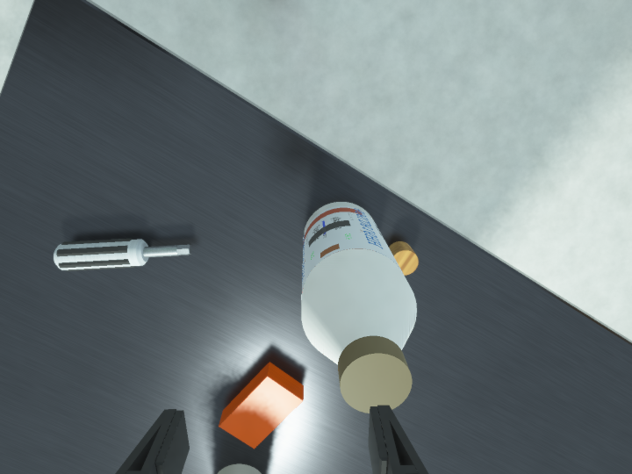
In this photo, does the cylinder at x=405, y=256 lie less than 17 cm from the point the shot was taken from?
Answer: No
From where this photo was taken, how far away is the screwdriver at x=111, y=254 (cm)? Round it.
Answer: 33
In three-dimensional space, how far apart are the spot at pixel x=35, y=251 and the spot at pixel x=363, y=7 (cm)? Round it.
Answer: 100
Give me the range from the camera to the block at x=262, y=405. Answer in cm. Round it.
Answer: 38
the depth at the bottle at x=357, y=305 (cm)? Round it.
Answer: 19
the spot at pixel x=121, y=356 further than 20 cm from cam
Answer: Yes
